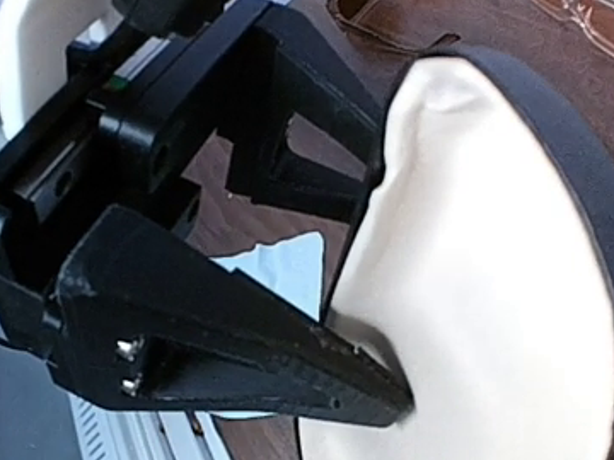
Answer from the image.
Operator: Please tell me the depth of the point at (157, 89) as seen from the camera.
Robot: 126 millimeters
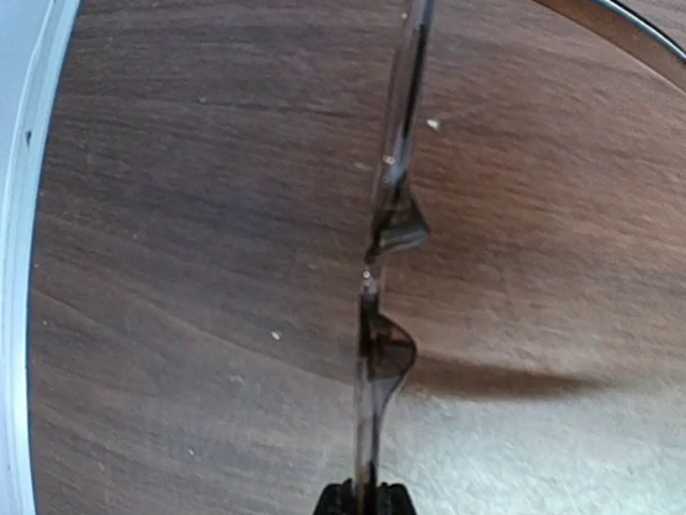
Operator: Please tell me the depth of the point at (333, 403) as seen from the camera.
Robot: 161 millimeters
